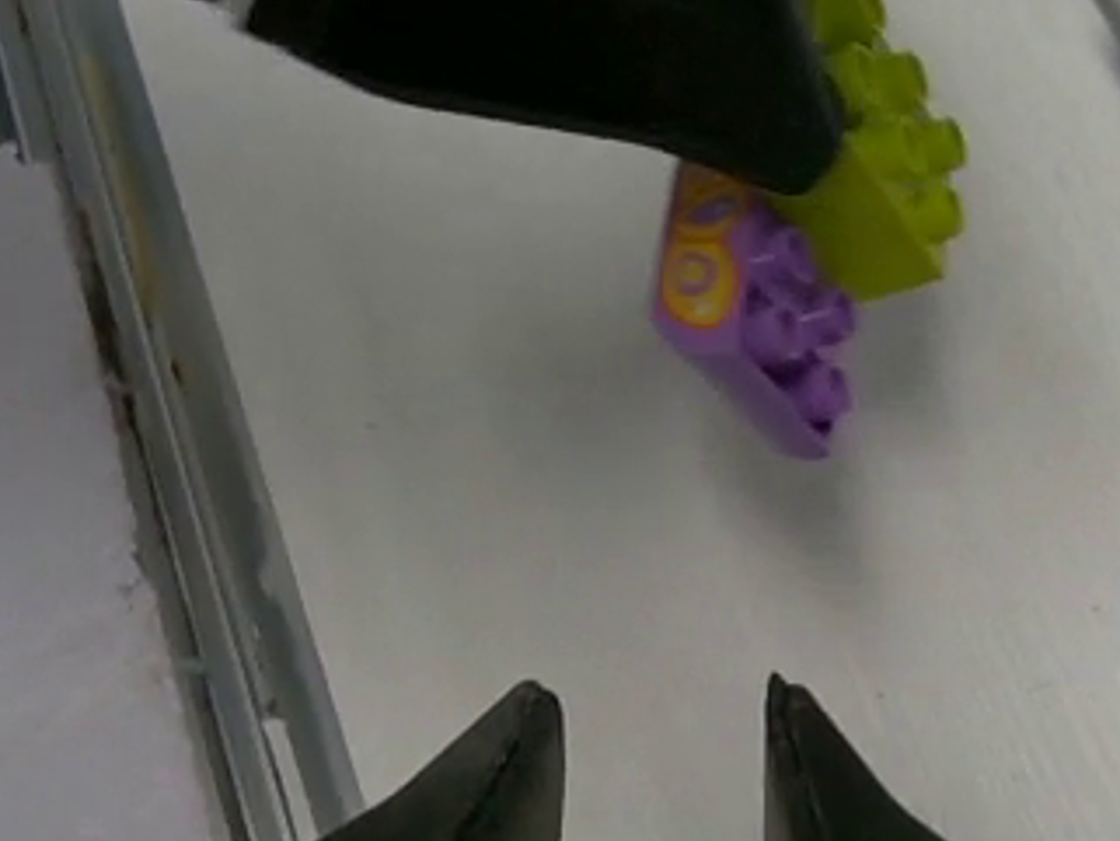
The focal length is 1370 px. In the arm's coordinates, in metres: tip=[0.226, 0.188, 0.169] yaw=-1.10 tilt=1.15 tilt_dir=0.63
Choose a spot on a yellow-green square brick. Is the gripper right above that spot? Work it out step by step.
Yellow-green square brick: pixel (884, 211)
Where the gripper would land: (934, 807)
Gap right in the picture: about 0.013 m, ignoring height (the point only appears left of the landing spot because of the viewpoint)
Gap up in the picture: about 0.091 m
Picture right, in the arm's axes = (cos(yaw), sin(yaw)) = (cos(-1.10), sin(-1.10)) = (0.454, -0.891)
Picture up, in the arm's axes = (-sin(yaw), cos(yaw)) = (0.891, 0.454)
Move = gap right * picture right + gap up * picture up = 0.013 * (0.454, -0.891) + 0.091 * (0.891, 0.454) = (0.087, 0.030) m
Target = tip + move = (0.226, 0.188) + (0.087, 0.030) = (0.313, 0.218) m
Length of the move = sqrt(0.087^2 + 0.030^2) = 0.092 m
Lined up (within 0.02 m)? 0.092 >= 0.02, so no
